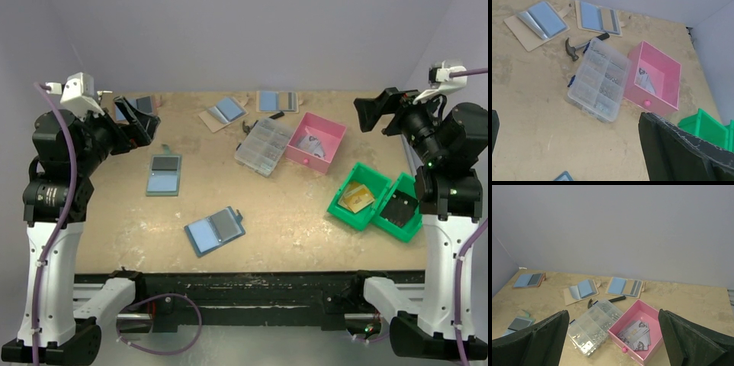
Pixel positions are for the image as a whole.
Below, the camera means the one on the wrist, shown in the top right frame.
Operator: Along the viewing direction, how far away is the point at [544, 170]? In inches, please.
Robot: 20.5 inches
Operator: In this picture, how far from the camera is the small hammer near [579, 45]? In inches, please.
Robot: 27.1 inches
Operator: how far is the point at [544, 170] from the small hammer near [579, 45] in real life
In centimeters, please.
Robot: 34.2 centimeters
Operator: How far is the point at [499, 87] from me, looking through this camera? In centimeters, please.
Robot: 52.6 centimeters
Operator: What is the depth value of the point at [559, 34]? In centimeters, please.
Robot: 67.1 centimeters
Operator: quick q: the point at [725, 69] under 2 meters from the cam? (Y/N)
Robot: Y
